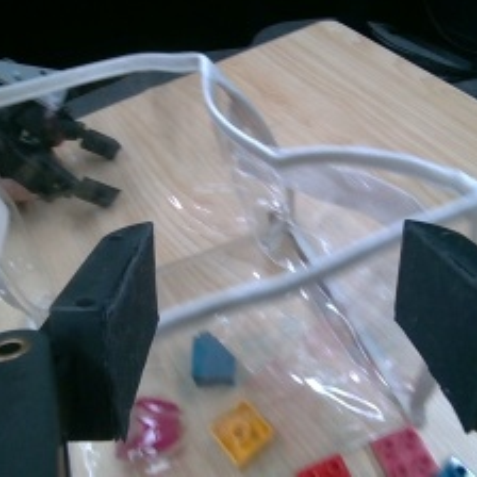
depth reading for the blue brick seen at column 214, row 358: 32 cm
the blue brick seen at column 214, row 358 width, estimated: 3 cm
